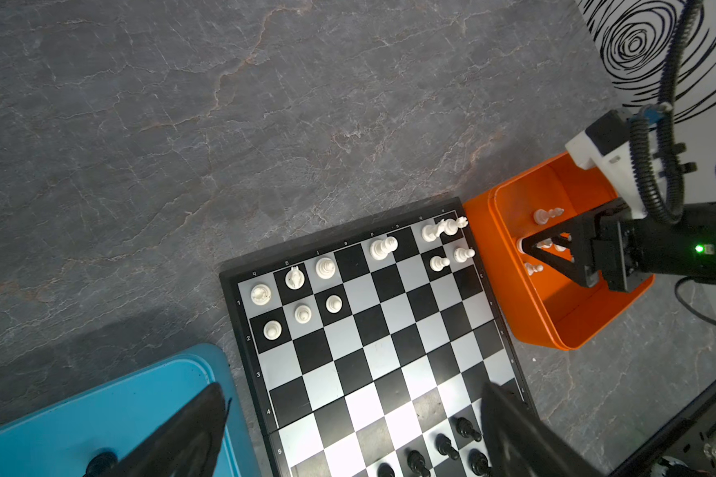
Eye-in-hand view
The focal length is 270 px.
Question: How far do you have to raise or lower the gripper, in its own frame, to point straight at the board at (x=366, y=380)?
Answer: Down by 15.1 cm

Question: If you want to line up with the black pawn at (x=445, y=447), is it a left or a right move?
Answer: Right

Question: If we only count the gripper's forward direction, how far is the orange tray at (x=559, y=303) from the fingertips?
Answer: 22.5 cm

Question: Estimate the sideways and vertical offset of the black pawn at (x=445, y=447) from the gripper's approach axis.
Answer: Right by 9.3 cm; down by 20.9 cm

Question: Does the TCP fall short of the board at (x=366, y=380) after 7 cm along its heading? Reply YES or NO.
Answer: YES

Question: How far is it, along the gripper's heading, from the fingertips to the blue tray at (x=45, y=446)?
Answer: 6.6 cm

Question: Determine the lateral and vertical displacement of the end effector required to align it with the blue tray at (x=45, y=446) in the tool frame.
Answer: Left by 24.4 cm; down by 14.6 cm

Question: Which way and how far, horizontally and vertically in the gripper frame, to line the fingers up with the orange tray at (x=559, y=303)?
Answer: Right by 27.6 cm; down by 14.6 cm

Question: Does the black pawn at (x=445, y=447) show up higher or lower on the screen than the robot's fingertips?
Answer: Lower

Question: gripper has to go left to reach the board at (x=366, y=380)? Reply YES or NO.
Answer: NO

